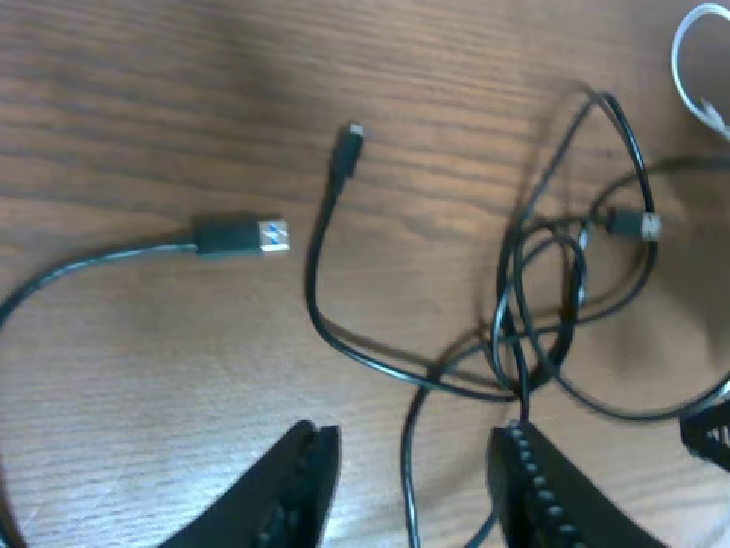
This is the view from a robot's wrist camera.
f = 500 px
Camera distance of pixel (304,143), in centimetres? Looks like 24.2 centimetres.
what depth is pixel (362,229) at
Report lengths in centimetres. That's 24.6 centimetres.
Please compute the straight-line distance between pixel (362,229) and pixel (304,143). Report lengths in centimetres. It comes to 4.9 centimetres.
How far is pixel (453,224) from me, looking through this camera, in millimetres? Somewhere near 262 millimetres.
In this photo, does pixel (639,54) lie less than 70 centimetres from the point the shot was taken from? yes
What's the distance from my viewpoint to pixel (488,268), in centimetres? Roughly 26.6 centimetres.
